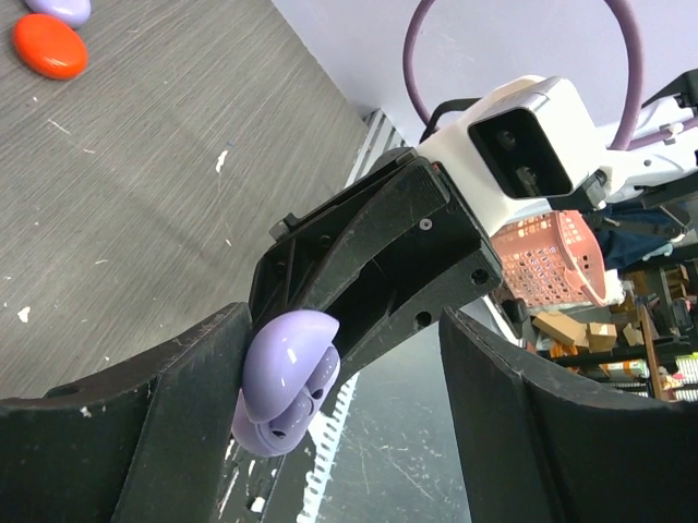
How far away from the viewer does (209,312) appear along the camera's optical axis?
400mm

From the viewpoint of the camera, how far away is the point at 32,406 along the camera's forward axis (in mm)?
46

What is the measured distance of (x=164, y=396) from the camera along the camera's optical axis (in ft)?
0.257

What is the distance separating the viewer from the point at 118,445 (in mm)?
63

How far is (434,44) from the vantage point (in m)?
0.611

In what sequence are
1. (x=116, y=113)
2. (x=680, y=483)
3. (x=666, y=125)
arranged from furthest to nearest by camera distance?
(x=116, y=113) > (x=666, y=125) > (x=680, y=483)

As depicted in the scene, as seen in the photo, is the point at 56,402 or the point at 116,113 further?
the point at 116,113

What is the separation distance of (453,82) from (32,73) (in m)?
0.529

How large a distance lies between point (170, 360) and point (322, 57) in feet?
2.188

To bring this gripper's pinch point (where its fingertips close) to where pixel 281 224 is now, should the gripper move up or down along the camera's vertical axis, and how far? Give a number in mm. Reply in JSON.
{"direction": "up", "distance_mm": 37}

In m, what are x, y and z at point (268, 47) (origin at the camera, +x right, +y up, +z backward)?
(-0.106, 0.285, -0.560)

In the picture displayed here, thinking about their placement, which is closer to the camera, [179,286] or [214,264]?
[179,286]

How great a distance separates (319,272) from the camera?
0.176 m

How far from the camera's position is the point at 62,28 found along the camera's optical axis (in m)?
0.339

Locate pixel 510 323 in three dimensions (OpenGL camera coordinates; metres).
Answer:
(0.333, -0.123, -0.879)

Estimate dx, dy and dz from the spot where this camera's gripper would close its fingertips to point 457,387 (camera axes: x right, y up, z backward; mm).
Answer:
(33, -18, 28)

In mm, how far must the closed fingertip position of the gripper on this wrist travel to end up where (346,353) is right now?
39

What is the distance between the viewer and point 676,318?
354.9 cm

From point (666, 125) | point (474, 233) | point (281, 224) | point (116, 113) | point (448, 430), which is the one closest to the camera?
point (474, 233)

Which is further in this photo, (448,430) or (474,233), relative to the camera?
(448,430)

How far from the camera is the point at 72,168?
1.113 feet

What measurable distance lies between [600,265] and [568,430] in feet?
3.519

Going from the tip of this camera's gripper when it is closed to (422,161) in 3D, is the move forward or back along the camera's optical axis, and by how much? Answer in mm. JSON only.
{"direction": "forward", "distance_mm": 26}

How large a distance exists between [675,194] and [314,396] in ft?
1.219

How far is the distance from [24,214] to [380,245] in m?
0.280

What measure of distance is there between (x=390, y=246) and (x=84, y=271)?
25.5 cm

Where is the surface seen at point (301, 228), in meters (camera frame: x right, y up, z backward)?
(-0.024, 0.017, -0.213)
